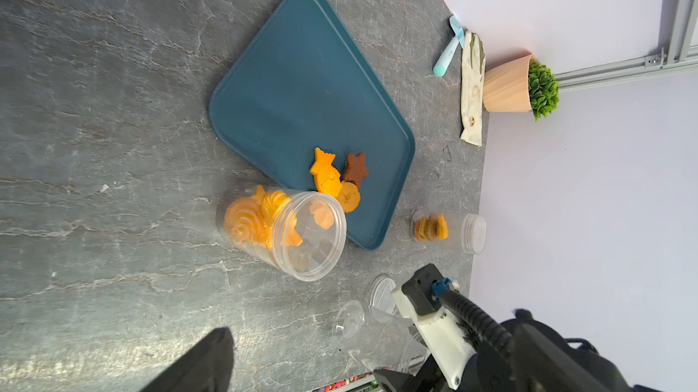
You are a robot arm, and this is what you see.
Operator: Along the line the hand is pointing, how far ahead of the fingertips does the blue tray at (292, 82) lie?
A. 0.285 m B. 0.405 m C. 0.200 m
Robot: A
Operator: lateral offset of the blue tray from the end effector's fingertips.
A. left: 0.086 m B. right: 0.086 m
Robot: A
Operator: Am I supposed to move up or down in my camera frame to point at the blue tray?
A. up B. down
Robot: A
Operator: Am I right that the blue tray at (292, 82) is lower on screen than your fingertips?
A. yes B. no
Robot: B
